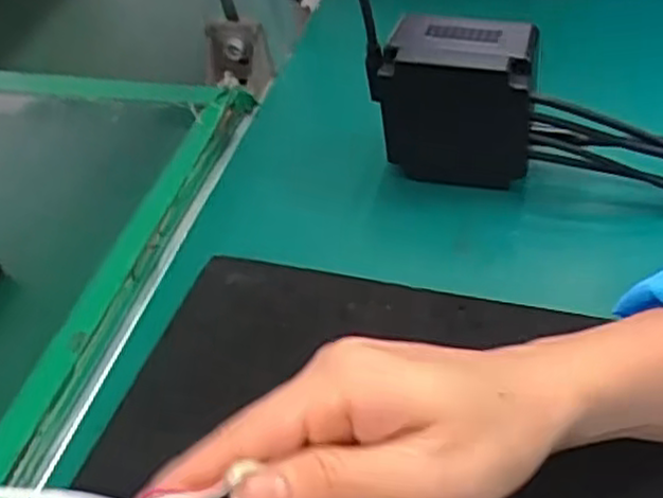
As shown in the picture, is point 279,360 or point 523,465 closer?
point 523,465

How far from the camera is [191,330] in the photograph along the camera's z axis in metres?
0.376

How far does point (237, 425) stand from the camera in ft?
0.753

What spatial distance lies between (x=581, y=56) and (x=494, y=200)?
0.299 m

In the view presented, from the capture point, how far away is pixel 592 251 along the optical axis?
404 mm

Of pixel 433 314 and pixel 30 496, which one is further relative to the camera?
pixel 433 314

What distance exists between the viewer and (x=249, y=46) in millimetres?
513

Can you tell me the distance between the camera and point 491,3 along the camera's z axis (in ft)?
2.074

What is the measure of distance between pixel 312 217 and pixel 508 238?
0.381 ft

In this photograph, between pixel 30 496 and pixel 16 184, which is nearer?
pixel 30 496

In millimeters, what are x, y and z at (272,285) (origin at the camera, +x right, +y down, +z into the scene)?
(-28, 19, 390)

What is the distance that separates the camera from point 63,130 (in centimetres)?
50.3

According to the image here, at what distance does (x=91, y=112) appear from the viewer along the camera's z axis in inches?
19.84

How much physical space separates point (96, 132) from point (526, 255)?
0.267 meters

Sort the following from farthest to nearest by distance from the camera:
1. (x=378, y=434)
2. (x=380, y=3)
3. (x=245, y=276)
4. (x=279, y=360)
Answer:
(x=380, y=3) > (x=245, y=276) > (x=279, y=360) > (x=378, y=434)

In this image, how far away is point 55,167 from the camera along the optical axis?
0.493 metres

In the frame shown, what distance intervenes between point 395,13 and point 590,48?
0.556 ft

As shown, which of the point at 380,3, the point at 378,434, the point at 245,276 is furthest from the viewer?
the point at 380,3

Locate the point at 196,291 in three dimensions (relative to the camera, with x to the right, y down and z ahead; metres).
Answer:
(-0.065, 0.023, 0.395)

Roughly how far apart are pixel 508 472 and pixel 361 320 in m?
0.151

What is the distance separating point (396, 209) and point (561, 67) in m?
0.318

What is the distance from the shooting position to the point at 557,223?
0.399 metres

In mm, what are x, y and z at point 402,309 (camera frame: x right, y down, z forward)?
(35, 30, 366)
